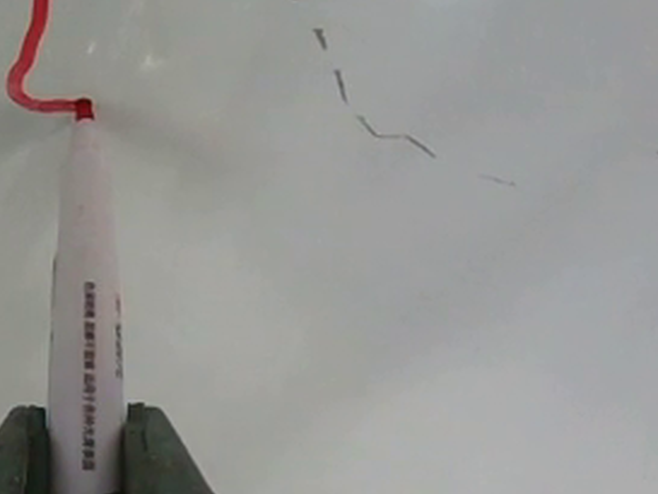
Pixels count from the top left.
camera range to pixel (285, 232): 7.8 in
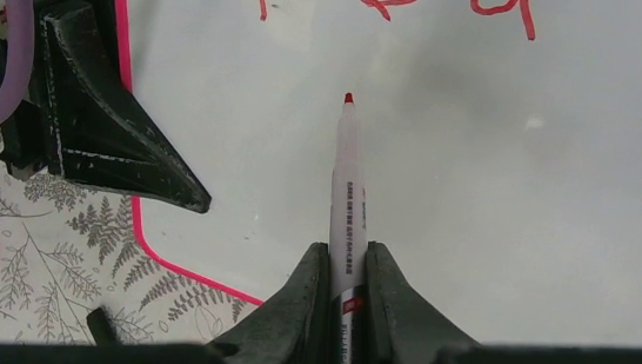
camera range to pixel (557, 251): 9.1 in
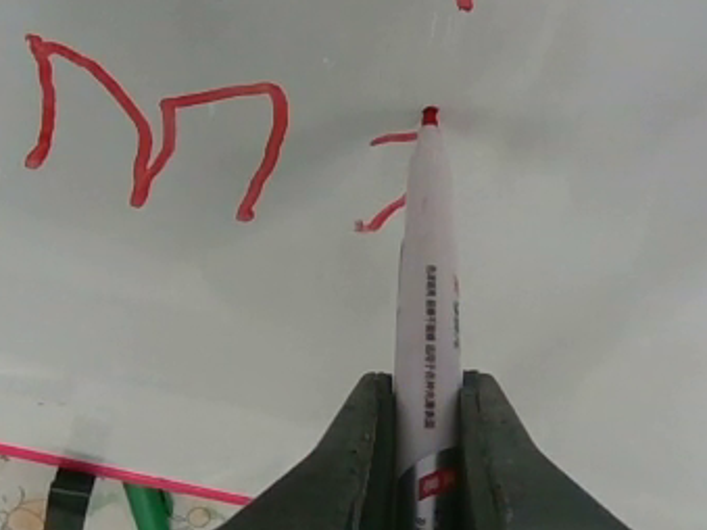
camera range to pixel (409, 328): 5.1 in
